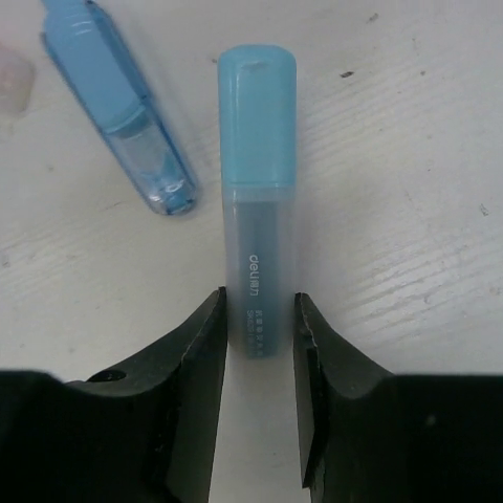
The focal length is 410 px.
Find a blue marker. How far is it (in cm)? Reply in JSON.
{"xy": [83, 41], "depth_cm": 14.7}
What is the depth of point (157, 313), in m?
0.174
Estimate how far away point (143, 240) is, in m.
0.169
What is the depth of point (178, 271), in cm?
17.0
